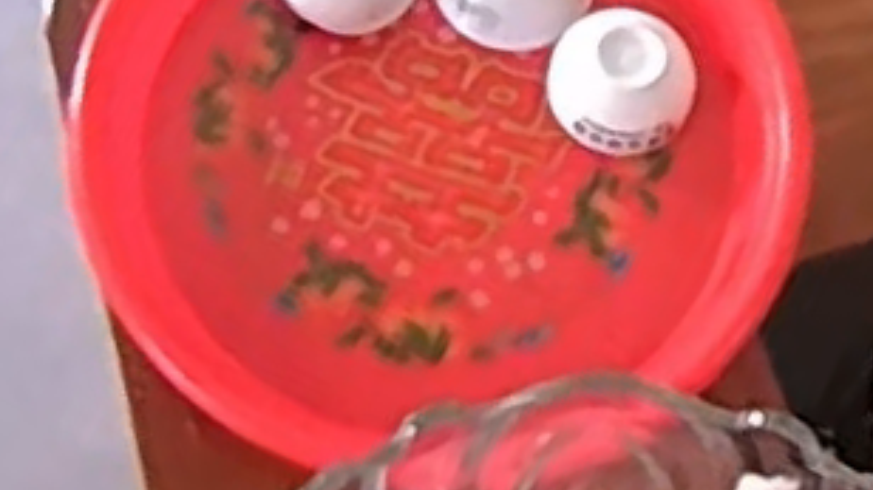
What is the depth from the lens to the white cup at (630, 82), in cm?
61.0
